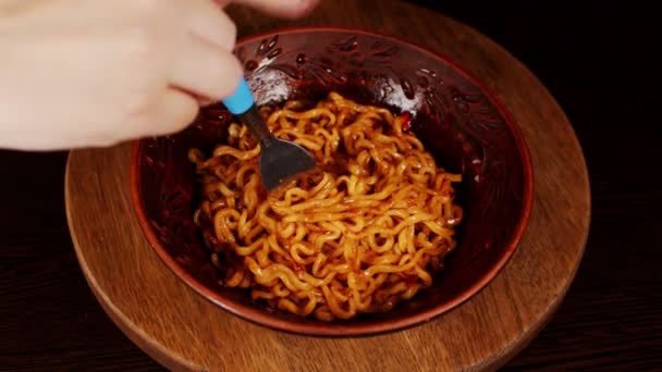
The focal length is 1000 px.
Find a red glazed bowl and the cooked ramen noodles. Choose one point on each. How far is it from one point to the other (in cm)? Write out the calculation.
Red glazed bowl: pixel (363, 81), depth ≈ 48.4 cm
Cooked ramen noodles: pixel (328, 212), depth ≈ 44.2 cm
Gap in the image plane ≈ 6.5 cm
Depth gap = 48.4 - 44.2 = 4.2 cm
Straight-line distance = sqrt(gap in the image plane^2 + depth gap^2) = sqrt(6.5^2 + 4.2^2) = 7.7 cm
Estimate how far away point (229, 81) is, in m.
0.336
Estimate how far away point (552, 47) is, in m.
0.584
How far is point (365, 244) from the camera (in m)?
0.441
